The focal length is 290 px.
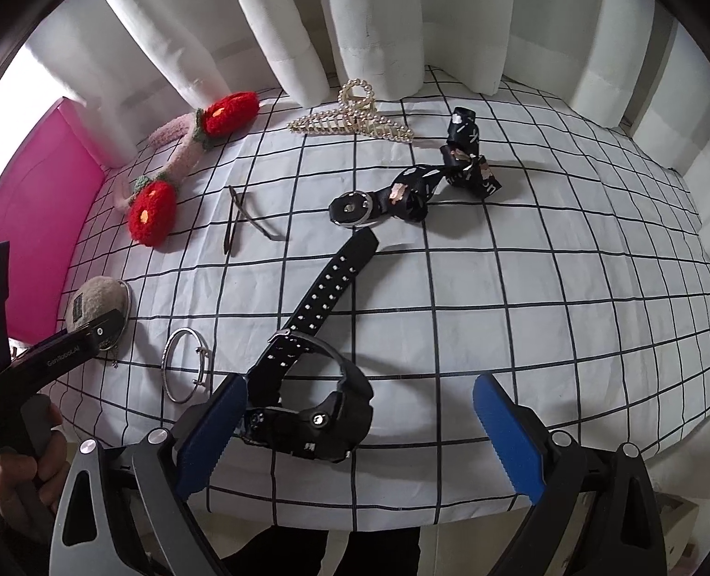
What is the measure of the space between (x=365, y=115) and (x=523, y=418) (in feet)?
0.749

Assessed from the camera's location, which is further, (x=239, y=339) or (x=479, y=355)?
(x=239, y=339)

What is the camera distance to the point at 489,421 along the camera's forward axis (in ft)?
0.295

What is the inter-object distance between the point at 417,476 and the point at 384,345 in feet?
0.254

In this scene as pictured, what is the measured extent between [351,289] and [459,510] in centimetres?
14.9

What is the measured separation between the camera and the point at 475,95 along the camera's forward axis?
243mm

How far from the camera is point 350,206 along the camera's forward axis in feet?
0.634

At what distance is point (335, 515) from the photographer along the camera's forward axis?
122mm

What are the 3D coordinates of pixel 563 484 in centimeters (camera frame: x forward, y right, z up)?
(4.4, 5.2, -4.8)

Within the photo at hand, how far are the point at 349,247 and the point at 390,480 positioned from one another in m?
0.135

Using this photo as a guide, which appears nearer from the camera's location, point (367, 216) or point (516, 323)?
point (516, 323)

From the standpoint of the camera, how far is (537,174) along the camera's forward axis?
19.1 centimetres

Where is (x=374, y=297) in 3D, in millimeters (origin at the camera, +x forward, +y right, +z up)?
(170, 11, -6)

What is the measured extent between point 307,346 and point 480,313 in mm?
102

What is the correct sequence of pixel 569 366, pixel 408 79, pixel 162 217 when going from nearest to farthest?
pixel 569 366 < pixel 162 217 < pixel 408 79

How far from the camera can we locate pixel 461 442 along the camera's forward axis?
0.130m

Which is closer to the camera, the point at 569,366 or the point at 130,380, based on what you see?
the point at 569,366

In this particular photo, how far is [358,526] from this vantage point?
11.8cm

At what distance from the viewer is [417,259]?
0.576ft

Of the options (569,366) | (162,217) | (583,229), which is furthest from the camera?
(162,217)

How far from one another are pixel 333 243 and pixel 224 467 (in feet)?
0.538

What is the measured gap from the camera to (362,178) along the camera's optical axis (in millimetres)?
208

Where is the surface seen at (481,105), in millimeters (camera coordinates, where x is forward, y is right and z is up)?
(235, 132, 196)
